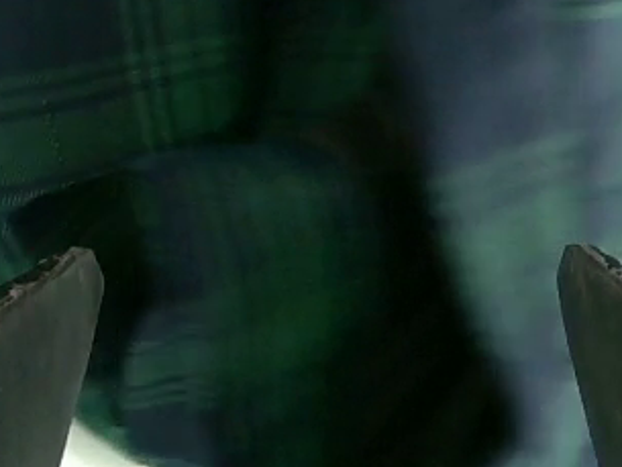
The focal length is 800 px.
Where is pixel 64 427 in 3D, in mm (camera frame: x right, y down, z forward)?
(-42, 32, 138)

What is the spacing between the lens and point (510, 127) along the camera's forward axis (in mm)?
170

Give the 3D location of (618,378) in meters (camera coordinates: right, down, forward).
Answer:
(0.046, 0.022, 0.121)

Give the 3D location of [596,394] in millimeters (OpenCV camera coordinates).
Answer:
(47, 26, 133)

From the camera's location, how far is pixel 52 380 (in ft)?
0.432

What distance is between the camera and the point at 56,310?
13.2 centimetres

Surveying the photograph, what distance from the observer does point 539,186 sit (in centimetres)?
17.4

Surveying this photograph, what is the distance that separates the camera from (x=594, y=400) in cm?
13.4

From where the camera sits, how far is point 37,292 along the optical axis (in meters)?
0.125

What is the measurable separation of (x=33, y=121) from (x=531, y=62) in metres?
0.116

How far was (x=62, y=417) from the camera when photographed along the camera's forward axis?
0.449 ft

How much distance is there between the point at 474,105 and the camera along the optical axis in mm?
167

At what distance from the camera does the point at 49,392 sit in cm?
13.1
